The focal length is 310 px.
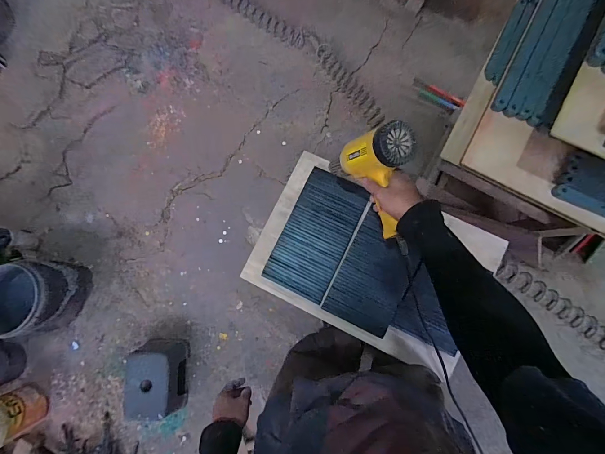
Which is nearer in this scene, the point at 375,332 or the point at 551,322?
the point at 375,332

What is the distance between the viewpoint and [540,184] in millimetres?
517

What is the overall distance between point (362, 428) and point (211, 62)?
1.66 metres

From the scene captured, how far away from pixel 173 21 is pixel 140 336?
1578 mm

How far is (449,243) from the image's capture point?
438mm

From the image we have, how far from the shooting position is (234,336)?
1391 millimetres

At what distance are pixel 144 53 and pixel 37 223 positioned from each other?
1.00 metres

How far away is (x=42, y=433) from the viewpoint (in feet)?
4.58

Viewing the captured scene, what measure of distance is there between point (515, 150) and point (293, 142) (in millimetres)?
1067

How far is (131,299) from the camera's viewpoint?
1.47 metres

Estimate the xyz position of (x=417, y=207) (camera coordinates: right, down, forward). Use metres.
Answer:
(0.165, -0.028, 0.450)

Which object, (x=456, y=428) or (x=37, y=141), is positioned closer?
(x=456, y=428)

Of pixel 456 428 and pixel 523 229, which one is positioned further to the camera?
pixel 523 229

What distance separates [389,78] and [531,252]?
39.12 inches

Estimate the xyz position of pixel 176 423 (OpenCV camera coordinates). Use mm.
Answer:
(-540, 843, 1343)

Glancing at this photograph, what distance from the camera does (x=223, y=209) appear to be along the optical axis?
4.809 feet

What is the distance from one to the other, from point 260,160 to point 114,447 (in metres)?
1.42

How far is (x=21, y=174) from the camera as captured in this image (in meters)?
1.64

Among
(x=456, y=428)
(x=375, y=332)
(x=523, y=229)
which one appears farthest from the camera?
(x=523, y=229)

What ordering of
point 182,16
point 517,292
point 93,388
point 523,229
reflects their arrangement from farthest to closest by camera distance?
1. point 182,16
2. point 93,388
3. point 517,292
4. point 523,229

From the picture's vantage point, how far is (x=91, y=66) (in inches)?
65.70

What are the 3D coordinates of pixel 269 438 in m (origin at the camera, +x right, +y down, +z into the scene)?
(-0.050, 0.320, 0.474)

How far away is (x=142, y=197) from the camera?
151.6cm
